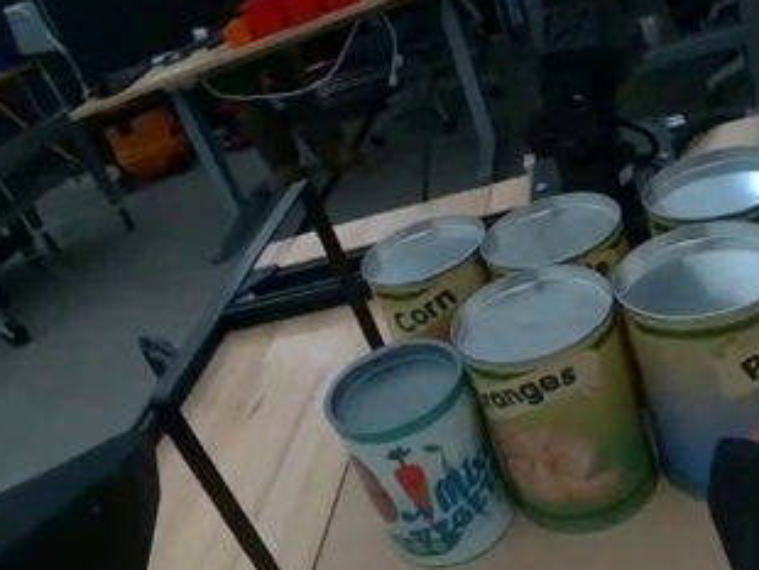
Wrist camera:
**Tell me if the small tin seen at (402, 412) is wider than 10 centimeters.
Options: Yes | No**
No

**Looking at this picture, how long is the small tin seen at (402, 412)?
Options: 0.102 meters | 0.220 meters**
0.102 meters

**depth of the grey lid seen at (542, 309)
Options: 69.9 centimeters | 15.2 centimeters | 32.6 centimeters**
32.6 centimeters

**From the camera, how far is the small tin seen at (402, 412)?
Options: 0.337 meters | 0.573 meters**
0.337 meters

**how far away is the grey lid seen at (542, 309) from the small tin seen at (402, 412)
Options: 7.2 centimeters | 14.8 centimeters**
7.2 centimeters

